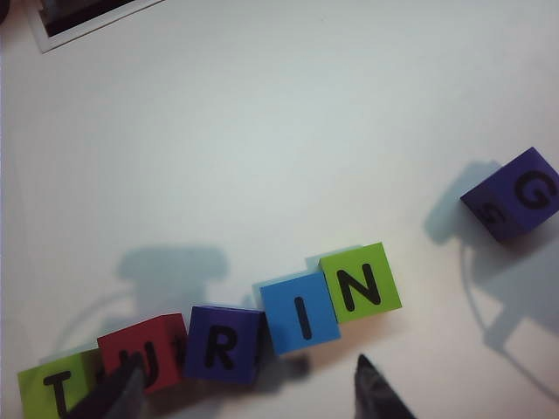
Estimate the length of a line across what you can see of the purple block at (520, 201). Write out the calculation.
Actual size ≈ 4.9 cm
Opposite edges: (498, 171), (538, 225)
Size in pixels = √((538 - 498)² + (225 - 171)²) = 67 px
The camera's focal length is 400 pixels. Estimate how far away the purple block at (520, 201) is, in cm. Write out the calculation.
Distance = focal length · actual size / size in pixels = 400 · 4.9 / 67 = 29.3 cm
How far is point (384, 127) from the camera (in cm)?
37.4
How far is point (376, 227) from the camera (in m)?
0.353
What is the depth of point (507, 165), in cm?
30.8
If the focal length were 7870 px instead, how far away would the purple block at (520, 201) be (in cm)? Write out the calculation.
Distance = focal length · actual size / size in pixels = 7870 · 4.9 / 67 = 575.6 cm
